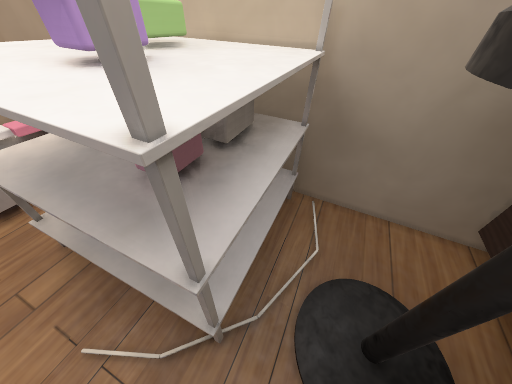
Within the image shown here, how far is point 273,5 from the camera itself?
814 millimetres

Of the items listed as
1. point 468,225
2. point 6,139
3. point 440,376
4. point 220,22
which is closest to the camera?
point 440,376

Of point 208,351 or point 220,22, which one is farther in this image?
point 220,22

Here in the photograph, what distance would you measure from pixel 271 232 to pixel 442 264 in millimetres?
859

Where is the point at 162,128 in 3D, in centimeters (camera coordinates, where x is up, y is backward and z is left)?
(6.2, -19.4, 9.2)

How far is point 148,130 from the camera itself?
0.181 m

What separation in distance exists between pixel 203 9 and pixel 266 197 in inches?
37.04

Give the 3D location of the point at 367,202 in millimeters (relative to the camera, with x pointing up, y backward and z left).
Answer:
(-62, -1169, -659)

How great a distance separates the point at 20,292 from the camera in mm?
817

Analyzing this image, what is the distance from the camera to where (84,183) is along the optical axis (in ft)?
1.943

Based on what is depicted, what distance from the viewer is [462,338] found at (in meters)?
0.753

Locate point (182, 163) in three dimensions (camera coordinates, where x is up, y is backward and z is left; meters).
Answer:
(0.087, -0.603, 0.224)

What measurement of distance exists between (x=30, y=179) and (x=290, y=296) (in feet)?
3.248

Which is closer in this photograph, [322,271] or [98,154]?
[98,154]

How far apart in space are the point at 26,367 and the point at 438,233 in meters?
1.854

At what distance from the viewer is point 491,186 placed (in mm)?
867

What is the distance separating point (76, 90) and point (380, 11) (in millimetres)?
950

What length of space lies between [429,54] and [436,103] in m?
0.184

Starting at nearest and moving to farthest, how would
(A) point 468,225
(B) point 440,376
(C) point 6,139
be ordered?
(B) point 440,376
(A) point 468,225
(C) point 6,139

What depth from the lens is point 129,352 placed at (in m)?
0.671

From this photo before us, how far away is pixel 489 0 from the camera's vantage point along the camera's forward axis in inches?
23.40

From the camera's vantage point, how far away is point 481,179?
86.7cm
